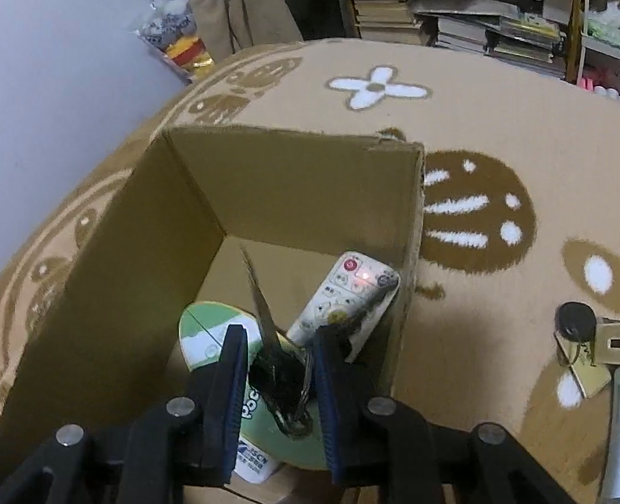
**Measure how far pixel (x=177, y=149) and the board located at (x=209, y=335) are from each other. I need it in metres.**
~0.114 metres

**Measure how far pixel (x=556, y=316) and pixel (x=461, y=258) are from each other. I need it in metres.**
~0.077 metres

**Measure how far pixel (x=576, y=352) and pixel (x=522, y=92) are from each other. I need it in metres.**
~0.280 metres

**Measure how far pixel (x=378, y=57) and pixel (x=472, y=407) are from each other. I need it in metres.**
~0.397 metres

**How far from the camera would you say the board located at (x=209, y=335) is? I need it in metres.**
~0.216 metres

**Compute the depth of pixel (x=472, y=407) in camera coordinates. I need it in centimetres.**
~18.1 centimetres

